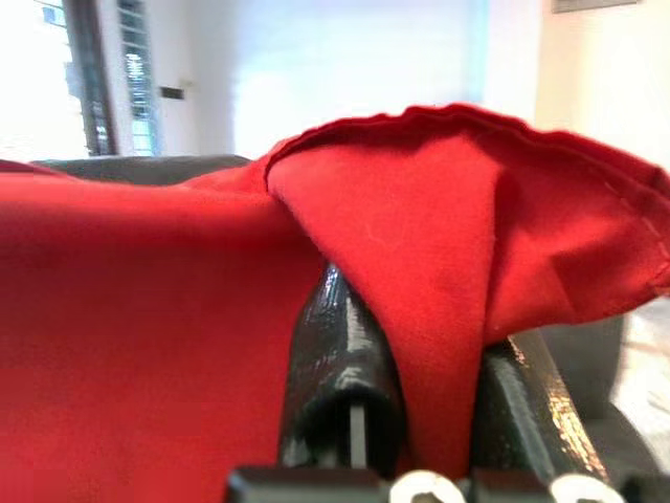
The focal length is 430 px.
what depth is pixel (x=545, y=223) at
[inches] Reply in plain English. It's roughly 2.6 in from the lens.
Along the viewing direction, how far away is pixel (x=604, y=223)? [inches] Reply in plain English. Its depth is about 2.5 in.
Camera distance of pixel (x=298, y=165)? [inches] Reply in plain English. Its depth is about 2.9 in.
depth from camera for pixel (x=629, y=259)
[inches] Reply in plain English. Somewhere near 2.5 in.
Please compute the straight-line distance between pixel (x=629, y=259) and pixel (x=515, y=195). [inches] Reply in plain English. 0.8 in
Pixel (x=431, y=450) is less than 3.6 in from camera, true? yes
How much distance lies between pixel (x=298, y=165) and pixel (x=297, y=211), point to point? [inches] Reply in plain English. Somewhere around 0.4 in.
Quick one: depth of pixel (x=297, y=211)? [inches] Reply in plain English. 2.8 in or so.
